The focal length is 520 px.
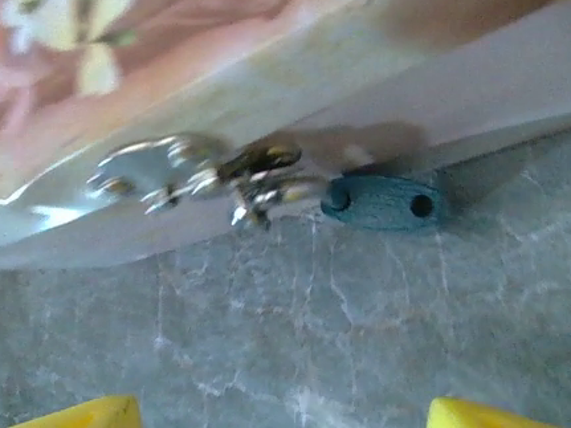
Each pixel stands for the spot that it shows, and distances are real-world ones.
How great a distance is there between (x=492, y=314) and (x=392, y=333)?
2.6 cm

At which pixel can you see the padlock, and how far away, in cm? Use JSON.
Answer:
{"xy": [208, 180], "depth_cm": 7.5}

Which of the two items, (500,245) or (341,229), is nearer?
(500,245)

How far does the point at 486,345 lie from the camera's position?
0.392 ft

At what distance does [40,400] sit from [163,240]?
0.12 metres

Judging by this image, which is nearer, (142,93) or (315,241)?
(142,93)

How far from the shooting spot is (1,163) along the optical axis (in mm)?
83

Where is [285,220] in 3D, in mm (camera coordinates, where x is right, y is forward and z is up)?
(0, 154, -2)

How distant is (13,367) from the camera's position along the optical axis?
0.788ft

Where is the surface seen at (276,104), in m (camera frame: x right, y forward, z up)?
(-0.001, 0.063, 0.013)

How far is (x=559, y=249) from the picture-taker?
112mm

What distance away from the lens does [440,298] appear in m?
0.13

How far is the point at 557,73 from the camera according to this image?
78 millimetres

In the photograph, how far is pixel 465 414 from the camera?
0.08 m

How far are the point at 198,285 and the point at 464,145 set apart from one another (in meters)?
0.10

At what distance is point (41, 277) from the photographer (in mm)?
230

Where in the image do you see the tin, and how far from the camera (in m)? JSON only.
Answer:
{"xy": [121, 20], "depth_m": 0.067}

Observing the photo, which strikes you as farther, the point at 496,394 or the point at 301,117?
the point at 496,394

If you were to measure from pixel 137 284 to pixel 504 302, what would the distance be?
129 mm
